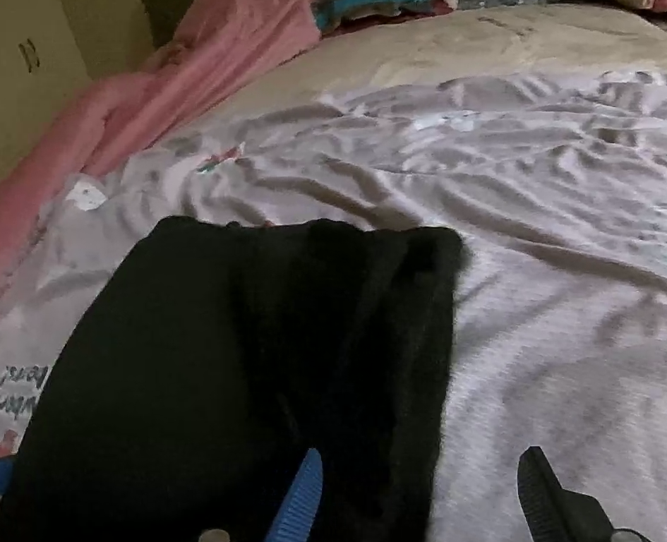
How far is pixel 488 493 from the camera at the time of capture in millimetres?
134

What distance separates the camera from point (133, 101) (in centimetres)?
94.5

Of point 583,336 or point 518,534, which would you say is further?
point 583,336

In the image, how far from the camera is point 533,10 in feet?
3.54

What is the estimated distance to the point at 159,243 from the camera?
26.6 cm

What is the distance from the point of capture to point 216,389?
15.8cm

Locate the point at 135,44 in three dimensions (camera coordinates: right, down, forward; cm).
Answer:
(-121.3, -135.5, 210.6)

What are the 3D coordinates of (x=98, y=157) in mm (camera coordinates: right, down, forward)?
(-495, -252, 787)

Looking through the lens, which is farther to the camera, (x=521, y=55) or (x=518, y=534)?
(x=521, y=55)

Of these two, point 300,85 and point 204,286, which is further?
point 300,85

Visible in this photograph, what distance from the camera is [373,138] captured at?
0.41 m

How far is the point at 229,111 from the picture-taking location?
0.86 metres

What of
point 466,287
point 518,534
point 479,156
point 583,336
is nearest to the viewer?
point 518,534

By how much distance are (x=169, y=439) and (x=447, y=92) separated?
434 mm

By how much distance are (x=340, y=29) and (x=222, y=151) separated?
3.500 ft

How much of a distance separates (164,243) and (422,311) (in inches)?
7.15

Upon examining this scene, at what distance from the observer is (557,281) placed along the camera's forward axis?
0.656 feet

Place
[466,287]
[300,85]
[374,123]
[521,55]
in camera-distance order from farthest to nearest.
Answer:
[300,85]
[521,55]
[374,123]
[466,287]

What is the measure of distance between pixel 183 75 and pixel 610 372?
1.06 m

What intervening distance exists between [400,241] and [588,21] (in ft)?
3.67

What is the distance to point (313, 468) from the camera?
0.346 ft

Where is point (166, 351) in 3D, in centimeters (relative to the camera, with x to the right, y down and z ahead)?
(-7.5, 3.2, 18.0)

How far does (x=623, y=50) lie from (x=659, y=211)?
0.61 m
